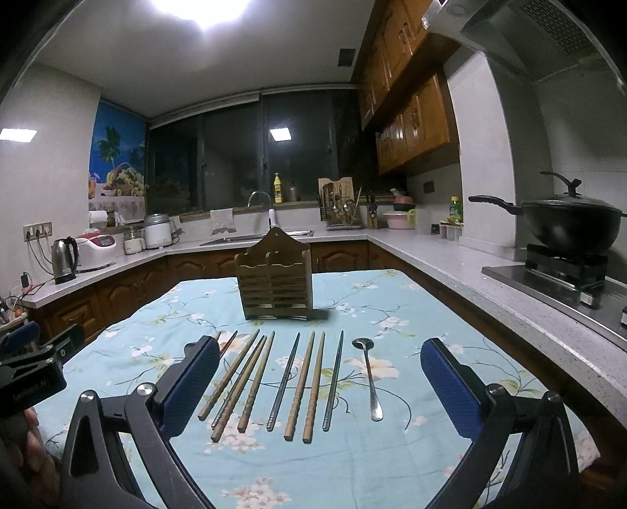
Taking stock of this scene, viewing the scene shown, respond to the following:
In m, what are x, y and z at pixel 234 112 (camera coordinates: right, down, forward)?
(-0.844, -1.578, 1.959)

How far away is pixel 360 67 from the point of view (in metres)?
1.511

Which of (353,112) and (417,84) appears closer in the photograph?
(417,84)

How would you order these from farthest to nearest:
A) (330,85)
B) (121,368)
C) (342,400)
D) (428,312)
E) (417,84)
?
(330,85) > (417,84) > (428,312) > (121,368) > (342,400)

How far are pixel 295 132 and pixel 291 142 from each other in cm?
11.4

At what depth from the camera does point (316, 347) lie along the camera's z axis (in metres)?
0.378

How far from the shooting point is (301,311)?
18.95 inches

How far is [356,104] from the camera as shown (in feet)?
6.358

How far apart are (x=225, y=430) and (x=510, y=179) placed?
925mm

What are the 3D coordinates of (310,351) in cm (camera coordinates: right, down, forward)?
(-1.3, 12.9, 36.5)

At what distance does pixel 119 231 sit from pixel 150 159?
101.9cm

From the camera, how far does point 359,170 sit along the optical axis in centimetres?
206.1

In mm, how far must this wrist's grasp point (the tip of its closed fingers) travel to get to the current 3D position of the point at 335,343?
269

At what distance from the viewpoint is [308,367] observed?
324 mm

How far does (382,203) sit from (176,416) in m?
2.068

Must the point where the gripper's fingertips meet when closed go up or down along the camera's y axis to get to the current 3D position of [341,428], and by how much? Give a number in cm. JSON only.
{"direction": "down", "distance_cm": 12.8}

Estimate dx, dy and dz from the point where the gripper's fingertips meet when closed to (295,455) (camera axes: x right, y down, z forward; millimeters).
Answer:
(-23, 139, 47)

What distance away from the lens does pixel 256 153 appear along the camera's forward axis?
2059mm

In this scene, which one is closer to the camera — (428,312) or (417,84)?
(428,312)

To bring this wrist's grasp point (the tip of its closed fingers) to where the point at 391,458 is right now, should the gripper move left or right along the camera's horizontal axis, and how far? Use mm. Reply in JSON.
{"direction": "right", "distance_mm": 65}

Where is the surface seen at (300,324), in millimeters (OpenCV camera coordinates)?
(-35, 108, 460)

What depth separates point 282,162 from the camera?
6.791 feet

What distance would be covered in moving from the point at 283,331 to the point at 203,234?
1.931 metres

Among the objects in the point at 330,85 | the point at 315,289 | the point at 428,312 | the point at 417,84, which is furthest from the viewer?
the point at 330,85

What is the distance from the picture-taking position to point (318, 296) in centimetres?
60.6

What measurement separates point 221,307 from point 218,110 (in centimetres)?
234.9

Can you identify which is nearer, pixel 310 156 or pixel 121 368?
pixel 121 368
